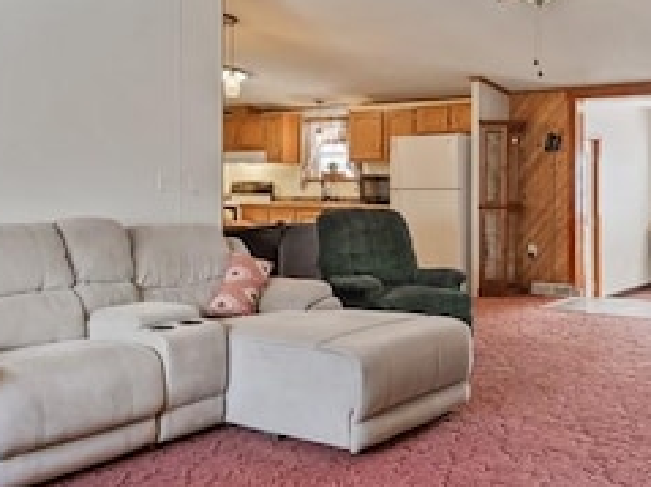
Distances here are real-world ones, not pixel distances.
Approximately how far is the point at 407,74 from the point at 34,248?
464 cm

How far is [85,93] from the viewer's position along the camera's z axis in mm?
4772

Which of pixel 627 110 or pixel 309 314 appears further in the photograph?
pixel 627 110

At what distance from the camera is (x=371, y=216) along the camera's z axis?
593 cm

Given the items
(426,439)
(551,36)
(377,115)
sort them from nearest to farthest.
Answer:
(426,439) → (551,36) → (377,115)

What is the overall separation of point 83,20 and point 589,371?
359 centimetres

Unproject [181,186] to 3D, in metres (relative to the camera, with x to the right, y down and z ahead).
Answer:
(-0.84, -0.36, 5.14)

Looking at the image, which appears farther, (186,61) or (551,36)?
(551,36)

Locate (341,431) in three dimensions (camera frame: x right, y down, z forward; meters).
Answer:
(0.09, 0.77, 3.48)

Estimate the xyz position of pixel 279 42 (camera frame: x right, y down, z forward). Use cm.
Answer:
(-39, -185, 747)

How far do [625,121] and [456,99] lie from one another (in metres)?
2.15

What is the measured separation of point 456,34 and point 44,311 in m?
3.99

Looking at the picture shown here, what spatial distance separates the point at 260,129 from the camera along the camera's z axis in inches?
400

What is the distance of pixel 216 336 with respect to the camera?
3.84 metres

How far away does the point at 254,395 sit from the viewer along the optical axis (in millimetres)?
3763

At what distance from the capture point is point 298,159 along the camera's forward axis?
9909 mm

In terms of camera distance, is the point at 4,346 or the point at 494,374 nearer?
the point at 4,346

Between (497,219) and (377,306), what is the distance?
10.9 ft

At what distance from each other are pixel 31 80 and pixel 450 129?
4.73m

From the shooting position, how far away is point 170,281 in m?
4.57

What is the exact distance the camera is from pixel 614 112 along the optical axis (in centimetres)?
877

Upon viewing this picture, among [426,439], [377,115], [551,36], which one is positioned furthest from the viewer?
[377,115]

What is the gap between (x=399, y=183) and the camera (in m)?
8.27
